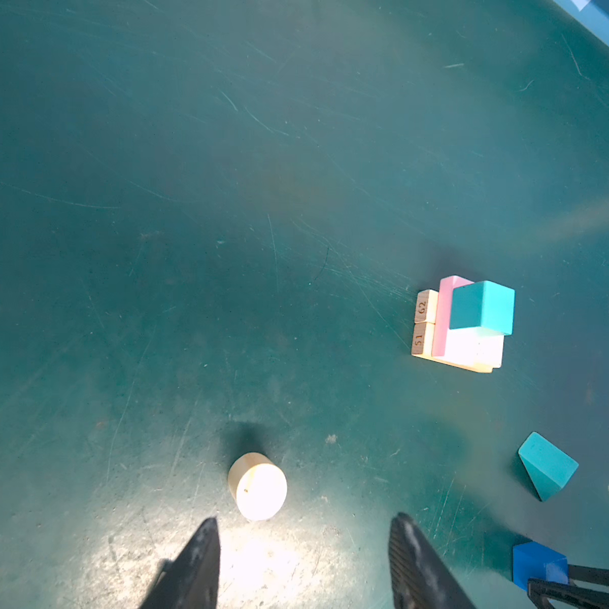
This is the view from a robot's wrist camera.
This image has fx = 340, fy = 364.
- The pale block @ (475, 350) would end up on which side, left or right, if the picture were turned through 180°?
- left
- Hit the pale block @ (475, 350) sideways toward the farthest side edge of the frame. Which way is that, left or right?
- left
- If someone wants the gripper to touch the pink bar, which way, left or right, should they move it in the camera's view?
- right
